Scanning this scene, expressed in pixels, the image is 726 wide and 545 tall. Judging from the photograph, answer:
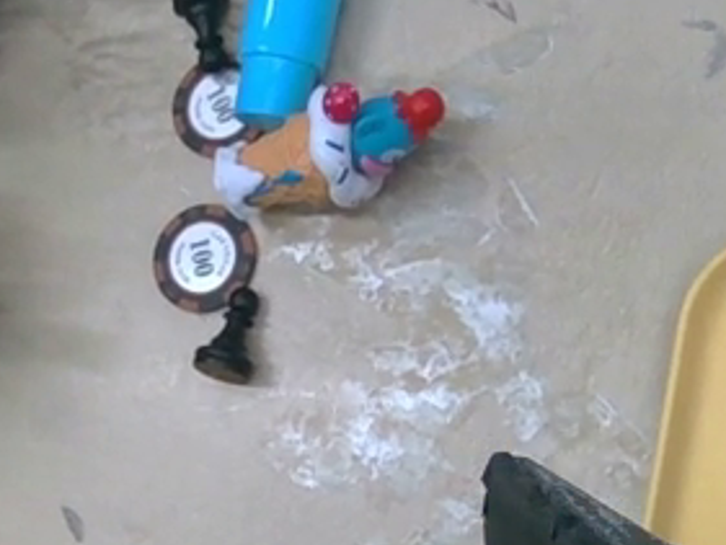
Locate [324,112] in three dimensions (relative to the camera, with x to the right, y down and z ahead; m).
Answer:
(-0.013, -0.050, 0.358)

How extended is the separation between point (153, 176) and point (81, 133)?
0.039 metres

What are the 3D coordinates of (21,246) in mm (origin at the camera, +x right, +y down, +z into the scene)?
(-134, -10, 429)

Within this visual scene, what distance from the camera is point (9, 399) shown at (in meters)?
0.417

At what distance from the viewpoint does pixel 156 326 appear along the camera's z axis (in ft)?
1.329

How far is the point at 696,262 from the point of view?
35.8 centimetres

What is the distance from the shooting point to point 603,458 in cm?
35.3

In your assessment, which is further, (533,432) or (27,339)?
(27,339)

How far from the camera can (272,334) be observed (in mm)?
392

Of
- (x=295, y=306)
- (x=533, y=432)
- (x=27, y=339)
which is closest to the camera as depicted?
(x=533, y=432)

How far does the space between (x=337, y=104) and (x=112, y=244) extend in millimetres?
116

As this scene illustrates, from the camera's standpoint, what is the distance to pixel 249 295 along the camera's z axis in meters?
0.391

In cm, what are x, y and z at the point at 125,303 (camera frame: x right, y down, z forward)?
(-8.9, 1.2, 41.1)

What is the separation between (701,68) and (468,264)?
0.094m

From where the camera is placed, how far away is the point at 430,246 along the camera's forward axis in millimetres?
382

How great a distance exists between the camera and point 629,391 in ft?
1.166

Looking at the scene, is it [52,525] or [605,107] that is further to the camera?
[52,525]

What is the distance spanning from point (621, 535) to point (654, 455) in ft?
0.788

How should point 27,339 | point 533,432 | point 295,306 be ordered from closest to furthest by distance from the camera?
point 533,432
point 295,306
point 27,339

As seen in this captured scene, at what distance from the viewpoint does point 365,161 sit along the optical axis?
0.364 meters

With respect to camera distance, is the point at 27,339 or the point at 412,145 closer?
the point at 412,145

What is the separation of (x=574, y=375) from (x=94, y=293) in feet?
0.583
